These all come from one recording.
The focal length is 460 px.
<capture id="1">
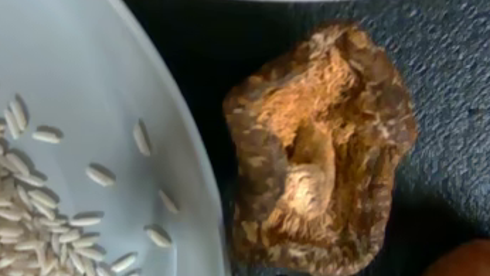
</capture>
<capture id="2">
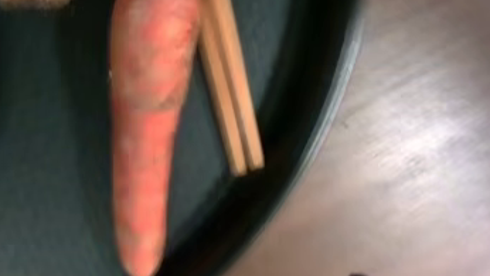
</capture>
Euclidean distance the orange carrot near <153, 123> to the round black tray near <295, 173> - 6.6 centimeters.
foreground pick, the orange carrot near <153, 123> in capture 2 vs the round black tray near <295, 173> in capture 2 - The orange carrot.
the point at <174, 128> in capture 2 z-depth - 17.2 centimeters.
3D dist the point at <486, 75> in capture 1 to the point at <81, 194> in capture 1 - 8.9 centimeters.
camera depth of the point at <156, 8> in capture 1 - 9.5 centimeters.
